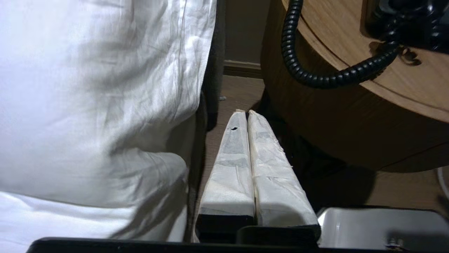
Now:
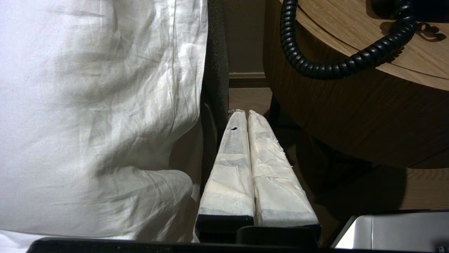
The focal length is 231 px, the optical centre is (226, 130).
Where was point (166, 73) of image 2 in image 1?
[173, 63]
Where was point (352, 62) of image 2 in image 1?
[340, 76]
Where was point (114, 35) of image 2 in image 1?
[131, 26]
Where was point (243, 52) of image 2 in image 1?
[240, 41]
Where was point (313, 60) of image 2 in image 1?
[307, 68]
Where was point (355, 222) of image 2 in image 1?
[325, 213]
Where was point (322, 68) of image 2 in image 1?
[315, 78]
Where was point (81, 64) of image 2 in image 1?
[101, 52]
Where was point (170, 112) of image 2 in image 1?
[174, 101]
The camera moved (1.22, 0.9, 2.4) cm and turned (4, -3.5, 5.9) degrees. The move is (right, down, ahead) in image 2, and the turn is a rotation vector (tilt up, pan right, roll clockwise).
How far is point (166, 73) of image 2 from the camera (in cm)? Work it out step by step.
Match in image 1: (173, 63)
Lens distortion: small
With the camera's turn undone = (173, 63) rotated by (-4, 3.5, -5.9) degrees = (183, 86)
Shift in x = 183 − 166 = 17 px
Pixels from centre = 183 − 226 = -43 px
Depth = (focal length × move right − pixels from centre × move ahead) ÷ shift = (231 × 1.22 − (-43) × 2.4) ÷ 17 = (281.82 − (-103.2)) ÷ 17 = 385.02 ÷ 17 = 22.6 cm
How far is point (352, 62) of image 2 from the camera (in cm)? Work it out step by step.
Match in image 1: (340, 76)
Lens distortion: small
With the camera's turn undone = (340, 76) rotated by (-4, 3.5, -5.9) degrees = (351, 79)
Shift in y = 79 − 62 = 17 px
Pixels from centre = 79 − 130 = -51 px
Depth = (focal length × move down − pixels from centre × move ahead) ÷ shift = (231 × 0.9 − (-51) × 2.4) ÷ 17 = (207.9 − (-122.4)) ÷ 17 = 330.3 ÷ 17 = 19.4 cm
